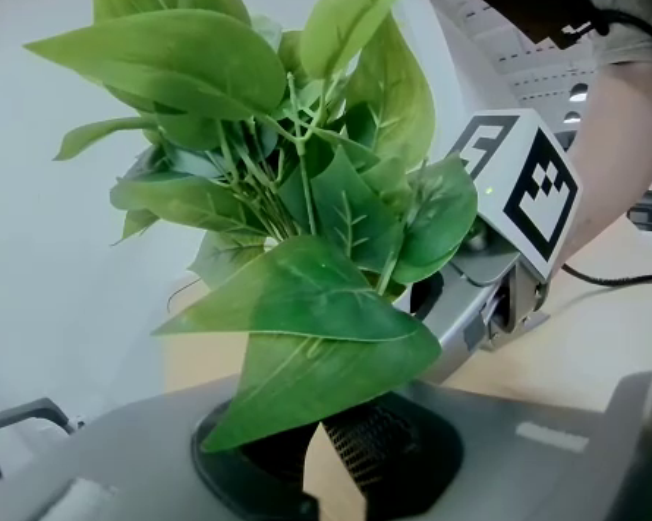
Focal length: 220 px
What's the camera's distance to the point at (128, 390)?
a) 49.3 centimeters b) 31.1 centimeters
a) 49.3 centimeters
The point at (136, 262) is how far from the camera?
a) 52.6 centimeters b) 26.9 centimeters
a) 52.6 centimeters
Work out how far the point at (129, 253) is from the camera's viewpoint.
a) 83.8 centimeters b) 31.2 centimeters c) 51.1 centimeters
c) 51.1 centimeters
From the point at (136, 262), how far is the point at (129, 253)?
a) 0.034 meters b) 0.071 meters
a) 0.034 meters
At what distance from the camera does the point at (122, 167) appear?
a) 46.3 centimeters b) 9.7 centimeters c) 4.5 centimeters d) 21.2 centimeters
a) 46.3 centimeters
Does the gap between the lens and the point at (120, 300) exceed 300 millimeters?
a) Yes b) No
a) Yes
